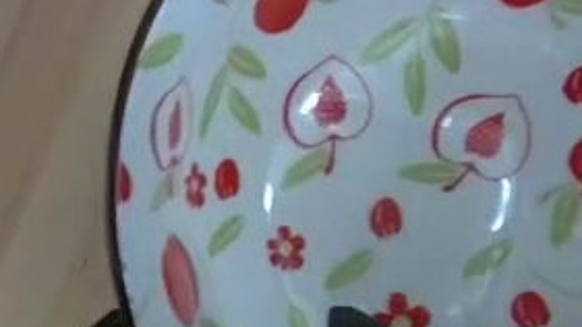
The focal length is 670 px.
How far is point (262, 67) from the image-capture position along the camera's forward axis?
132mm

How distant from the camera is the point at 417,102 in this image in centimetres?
15.2

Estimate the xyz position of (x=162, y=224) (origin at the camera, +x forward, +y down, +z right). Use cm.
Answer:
(10.2, 0.9, -2.0)

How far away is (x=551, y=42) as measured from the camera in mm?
146

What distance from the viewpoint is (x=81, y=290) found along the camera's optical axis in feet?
0.45

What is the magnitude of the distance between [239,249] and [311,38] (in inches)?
1.72

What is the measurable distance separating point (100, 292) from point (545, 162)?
0.324 ft

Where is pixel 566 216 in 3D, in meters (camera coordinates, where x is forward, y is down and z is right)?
(0.151, 0.012, 0.057)

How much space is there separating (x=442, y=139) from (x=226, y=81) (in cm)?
5.4

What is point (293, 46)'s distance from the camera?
13.5cm

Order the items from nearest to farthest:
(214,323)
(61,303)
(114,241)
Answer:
1. (114,241)
2. (214,323)
3. (61,303)

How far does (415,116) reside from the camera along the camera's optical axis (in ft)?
0.50

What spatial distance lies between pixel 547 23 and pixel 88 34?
94 millimetres

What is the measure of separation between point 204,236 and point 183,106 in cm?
2.7

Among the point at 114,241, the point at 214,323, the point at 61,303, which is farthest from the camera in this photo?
the point at 61,303

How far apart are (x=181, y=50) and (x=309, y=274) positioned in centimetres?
6.2

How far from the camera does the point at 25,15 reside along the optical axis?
14.4 cm

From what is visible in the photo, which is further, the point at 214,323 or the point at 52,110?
the point at 52,110

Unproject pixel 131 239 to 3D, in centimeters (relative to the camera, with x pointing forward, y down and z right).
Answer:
(9.1, 1.0, -2.2)

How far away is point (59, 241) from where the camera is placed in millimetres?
138

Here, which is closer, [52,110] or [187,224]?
[187,224]

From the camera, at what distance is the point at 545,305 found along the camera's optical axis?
0.15m

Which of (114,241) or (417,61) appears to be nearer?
(114,241)
